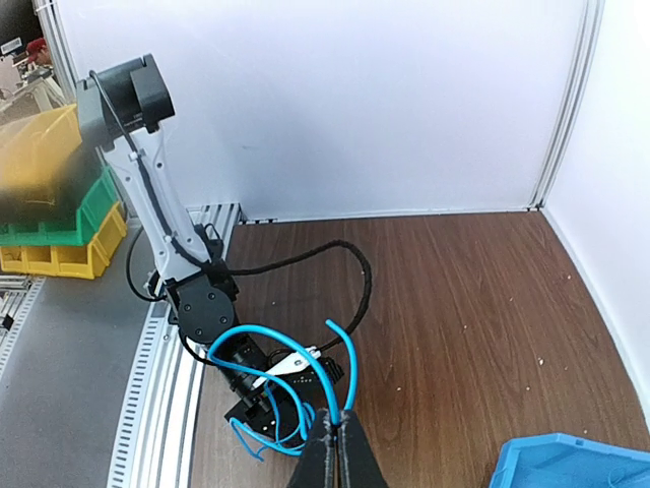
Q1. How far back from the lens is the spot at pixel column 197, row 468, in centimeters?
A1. Along the camera's viewing axis, the spot at pixel column 197, row 468 is 37.1 cm out.

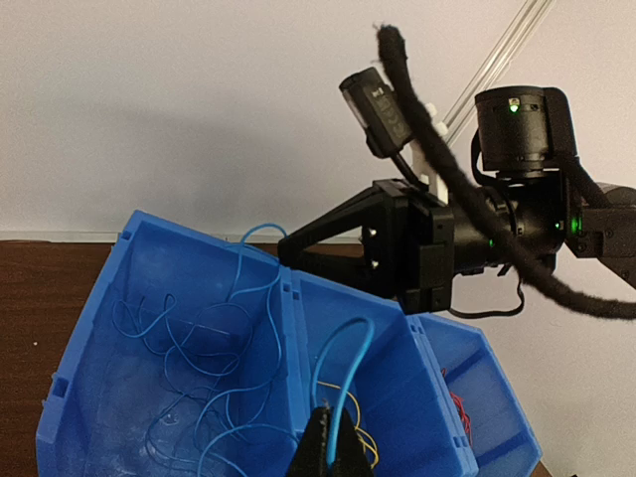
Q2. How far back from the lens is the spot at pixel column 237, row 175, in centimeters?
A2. Along the camera's viewing axis, the spot at pixel column 237, row 175 is 45.0 cm out.

